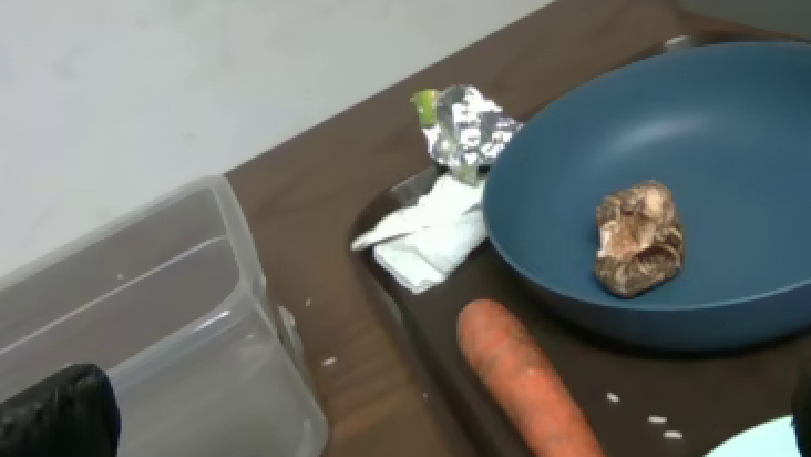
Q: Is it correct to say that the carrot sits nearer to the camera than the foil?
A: Yes
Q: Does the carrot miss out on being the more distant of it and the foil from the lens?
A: Yes
